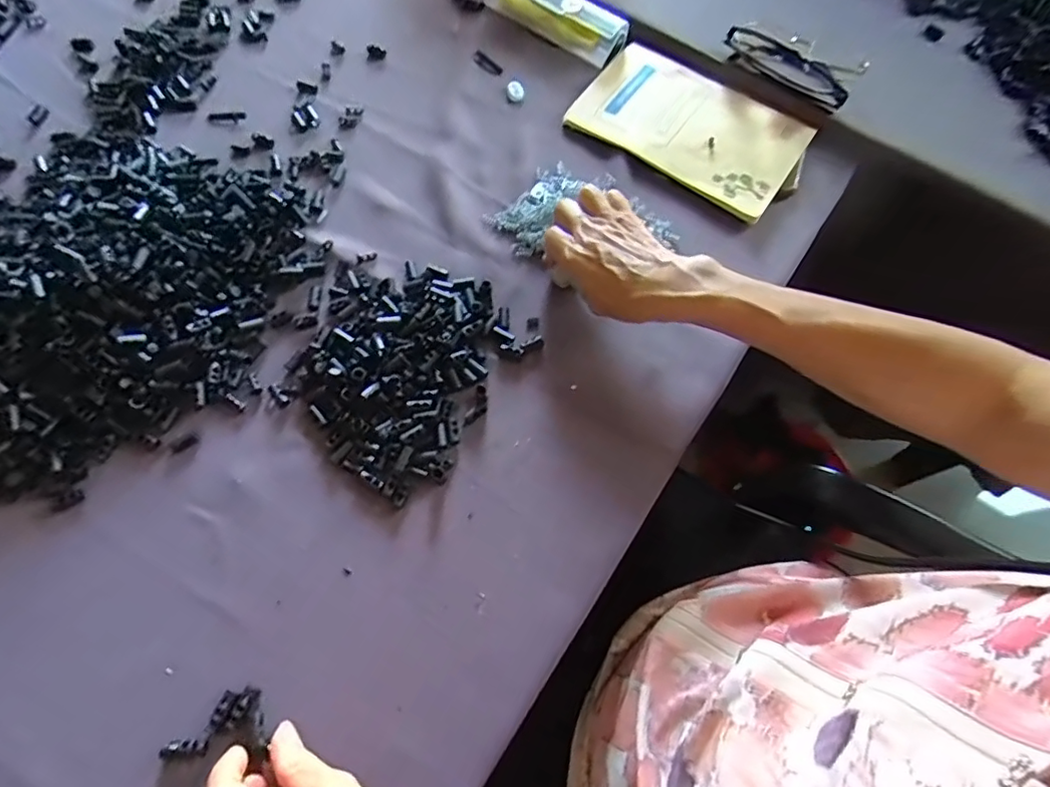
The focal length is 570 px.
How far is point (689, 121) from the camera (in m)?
0.524
